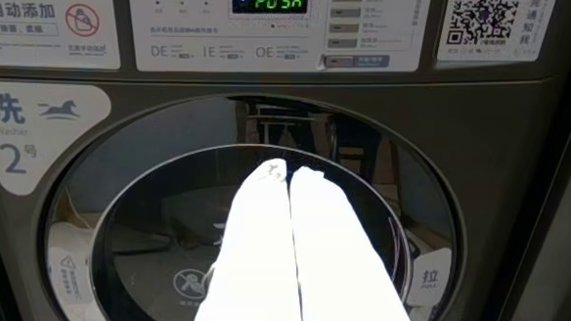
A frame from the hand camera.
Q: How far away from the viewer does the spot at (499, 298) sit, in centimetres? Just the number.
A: 94.0
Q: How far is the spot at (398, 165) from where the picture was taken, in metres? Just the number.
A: 0.747
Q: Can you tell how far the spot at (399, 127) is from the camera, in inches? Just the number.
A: 28.0
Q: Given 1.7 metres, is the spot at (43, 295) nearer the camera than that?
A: yes
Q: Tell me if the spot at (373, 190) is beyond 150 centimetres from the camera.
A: no
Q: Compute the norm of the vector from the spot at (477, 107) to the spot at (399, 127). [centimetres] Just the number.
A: 8.2
